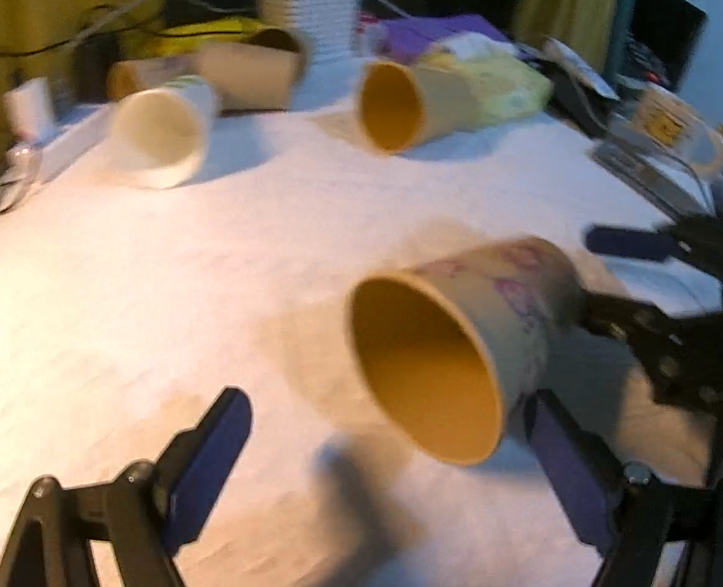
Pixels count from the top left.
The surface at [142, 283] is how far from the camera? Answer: The z-distance from the camera to the surface at [142, 283] is 18.5 cm.
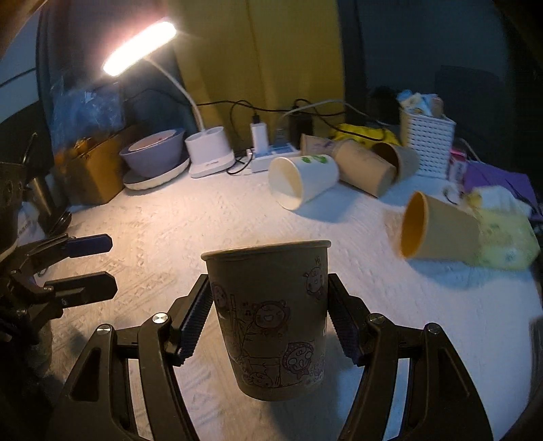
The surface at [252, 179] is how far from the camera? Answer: The z-distance from the camera to the surface at [252, 179] is 35.8 cm.
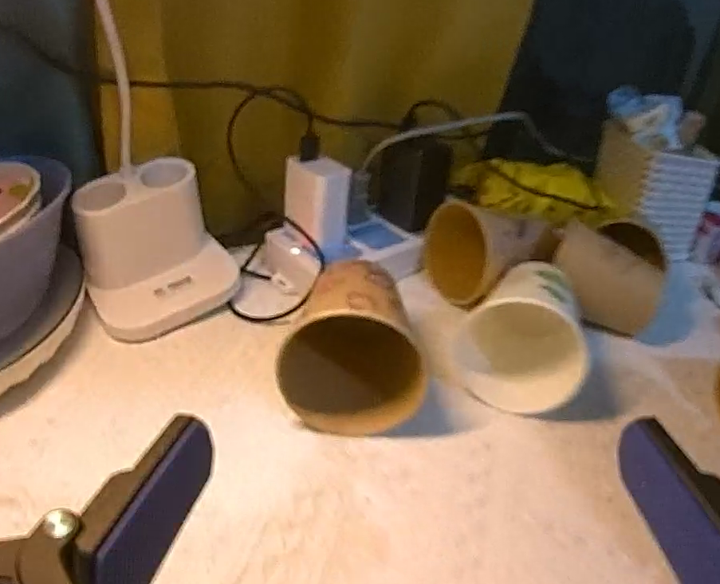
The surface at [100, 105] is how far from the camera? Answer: The z-distance from the camera to the surface at [100, 105] is 27.7 cm.
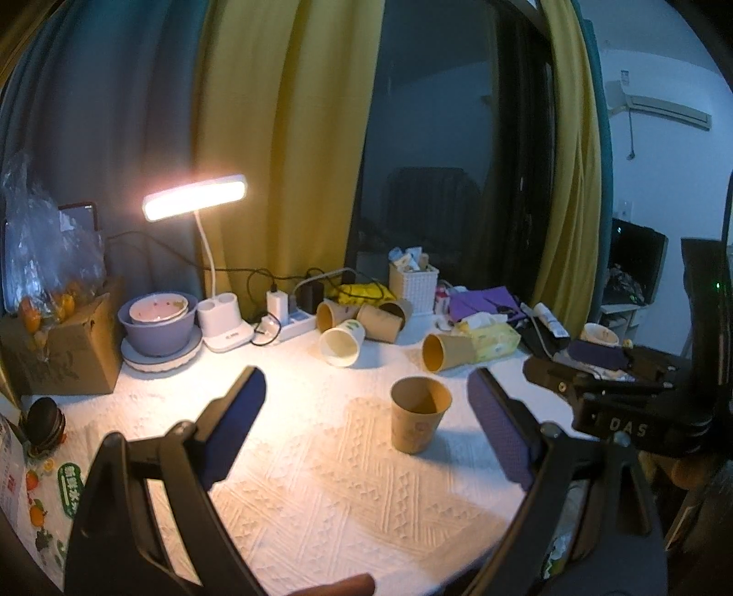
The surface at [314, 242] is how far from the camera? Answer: The z-distance from the camera to the surface at [314, 242] is 53.5 cm.
